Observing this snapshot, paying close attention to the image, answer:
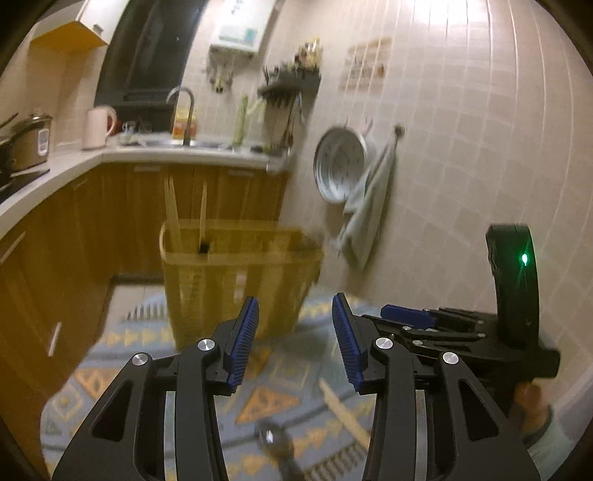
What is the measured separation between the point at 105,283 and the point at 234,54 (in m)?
1.694

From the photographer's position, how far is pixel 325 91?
899 millimetres

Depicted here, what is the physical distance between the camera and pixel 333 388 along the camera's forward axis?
0.263 metres

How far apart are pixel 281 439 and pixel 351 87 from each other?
104.4 centimetres

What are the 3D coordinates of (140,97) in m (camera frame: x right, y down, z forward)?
(-1.132, -1.077, 1.093)

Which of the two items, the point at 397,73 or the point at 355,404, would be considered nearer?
the point at 355,404

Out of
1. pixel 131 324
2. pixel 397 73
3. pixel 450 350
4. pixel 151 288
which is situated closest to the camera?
pixel 450 350

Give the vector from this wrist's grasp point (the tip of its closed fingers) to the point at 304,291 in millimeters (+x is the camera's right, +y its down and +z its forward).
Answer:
(10, 25, 166)

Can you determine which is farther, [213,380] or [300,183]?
[300,183]

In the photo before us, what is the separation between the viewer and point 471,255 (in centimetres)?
40.1

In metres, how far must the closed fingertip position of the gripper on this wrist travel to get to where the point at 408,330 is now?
0.092

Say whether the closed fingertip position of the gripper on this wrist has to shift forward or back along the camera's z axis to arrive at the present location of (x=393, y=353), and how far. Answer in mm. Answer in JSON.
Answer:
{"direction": "back", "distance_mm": 61}

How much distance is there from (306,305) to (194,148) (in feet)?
3.359

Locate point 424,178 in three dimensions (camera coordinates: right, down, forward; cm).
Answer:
(33.6, -17.7, 51.2)

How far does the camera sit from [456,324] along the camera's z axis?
0.162 metres

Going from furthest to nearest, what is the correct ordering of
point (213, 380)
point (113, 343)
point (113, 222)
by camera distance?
point (113, 222) → point (113, 343) → point (213, 380)

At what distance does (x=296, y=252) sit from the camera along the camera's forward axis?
327mm

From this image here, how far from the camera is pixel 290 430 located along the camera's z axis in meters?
0.197

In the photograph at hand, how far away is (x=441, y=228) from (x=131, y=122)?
6.301 feet

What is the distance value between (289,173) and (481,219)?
103.6 centimetres

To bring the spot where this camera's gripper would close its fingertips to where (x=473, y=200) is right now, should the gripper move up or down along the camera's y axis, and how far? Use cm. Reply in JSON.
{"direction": "up", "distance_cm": 13.6}

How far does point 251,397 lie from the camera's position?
224mm

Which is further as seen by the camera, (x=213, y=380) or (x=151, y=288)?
(x=151, y=288)

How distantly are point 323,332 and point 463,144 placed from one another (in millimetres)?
521

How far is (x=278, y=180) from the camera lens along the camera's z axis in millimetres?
1247

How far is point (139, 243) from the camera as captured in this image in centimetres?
107.6

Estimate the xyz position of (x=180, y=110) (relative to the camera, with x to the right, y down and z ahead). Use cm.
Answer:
(-80.2, -93.6, 121.6)
